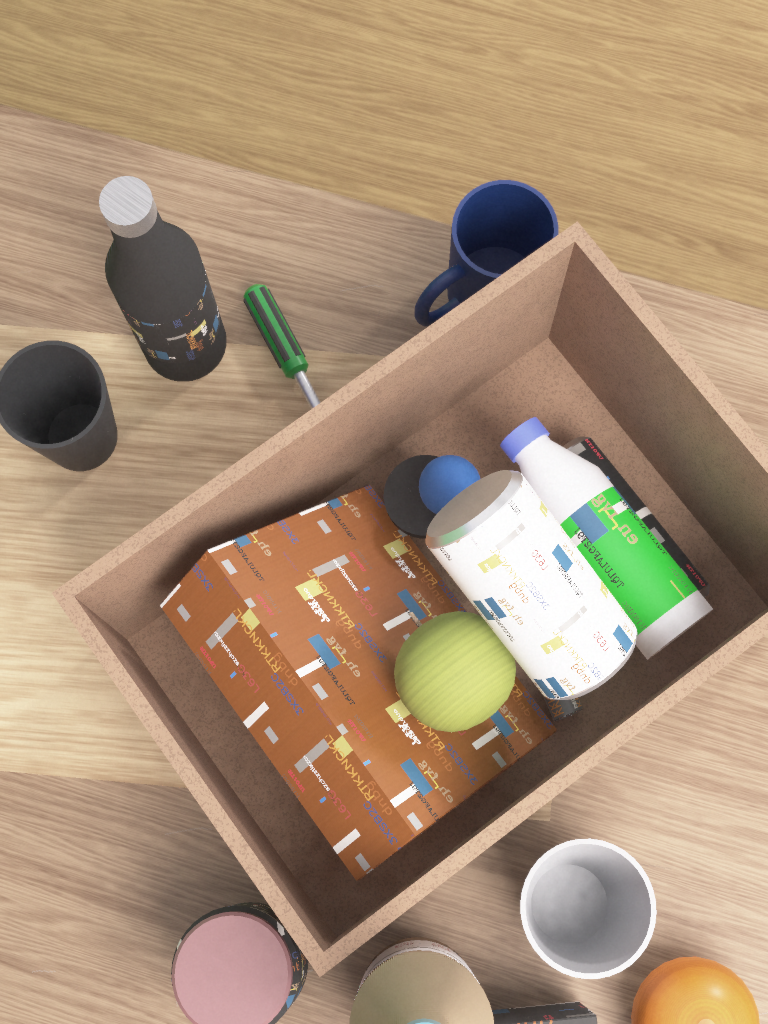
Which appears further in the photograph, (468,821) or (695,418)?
(468,821)

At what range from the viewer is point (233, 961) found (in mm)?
852

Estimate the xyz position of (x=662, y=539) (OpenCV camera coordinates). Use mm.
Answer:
(182, 18, 968)

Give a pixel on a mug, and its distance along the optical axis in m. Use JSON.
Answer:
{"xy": [489, 241], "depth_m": 1.058}

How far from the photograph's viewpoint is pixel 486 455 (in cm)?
103.2

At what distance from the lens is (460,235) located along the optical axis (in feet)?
3.319

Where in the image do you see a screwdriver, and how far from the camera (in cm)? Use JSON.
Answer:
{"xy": [279, 338], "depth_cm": 103.7}

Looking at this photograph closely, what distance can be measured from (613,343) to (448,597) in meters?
0.194

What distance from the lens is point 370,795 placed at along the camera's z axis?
834mm

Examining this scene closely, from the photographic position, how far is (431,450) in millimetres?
1033

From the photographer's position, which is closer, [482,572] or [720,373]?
[482,572]

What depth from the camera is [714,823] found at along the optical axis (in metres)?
0.976

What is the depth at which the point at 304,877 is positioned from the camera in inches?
38.09

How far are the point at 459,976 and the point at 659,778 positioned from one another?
0.266 m

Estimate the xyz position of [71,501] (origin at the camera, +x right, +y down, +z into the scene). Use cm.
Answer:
(-21.7, -0.7, 103.1)

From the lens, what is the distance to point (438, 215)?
209.4 centimetres

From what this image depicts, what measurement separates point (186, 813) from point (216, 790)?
138 millimetres

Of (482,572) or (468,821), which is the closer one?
(482,572)

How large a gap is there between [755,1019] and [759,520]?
302 mm
